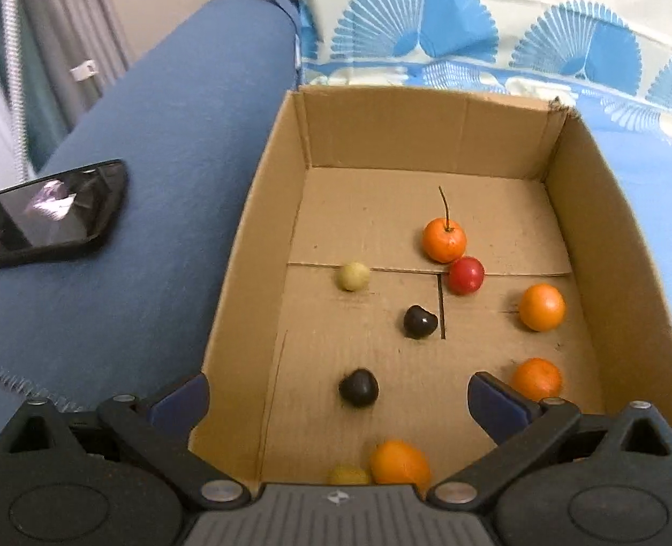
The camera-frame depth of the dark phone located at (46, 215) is 21.2 cm.
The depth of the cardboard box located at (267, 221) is 29.6 cm.
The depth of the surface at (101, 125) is 29.7 cm.
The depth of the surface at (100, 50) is 67.5 cm.
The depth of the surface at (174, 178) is 27.3 cm.
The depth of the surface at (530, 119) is 33.5 cm.
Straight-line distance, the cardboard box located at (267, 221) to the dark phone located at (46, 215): 16.4 cm.
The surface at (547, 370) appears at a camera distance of 24.6 cm.
